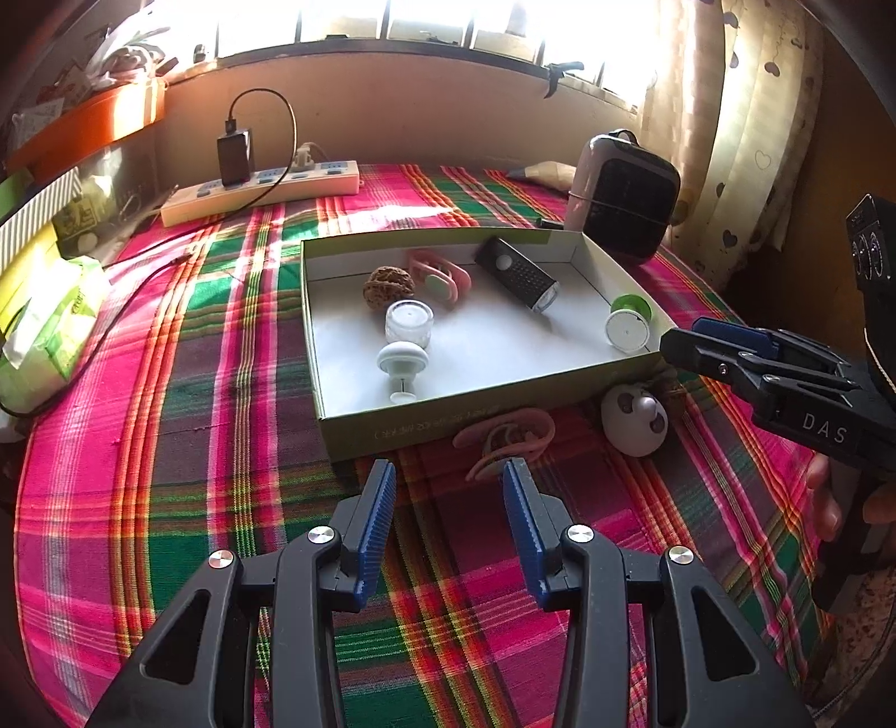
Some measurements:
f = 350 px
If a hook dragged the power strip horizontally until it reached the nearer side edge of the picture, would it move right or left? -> left
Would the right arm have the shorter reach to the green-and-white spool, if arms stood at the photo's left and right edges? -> yes
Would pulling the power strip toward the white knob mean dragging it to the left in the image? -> no
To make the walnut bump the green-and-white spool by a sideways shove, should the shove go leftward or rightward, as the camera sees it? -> rightward
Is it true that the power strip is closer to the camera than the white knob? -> no
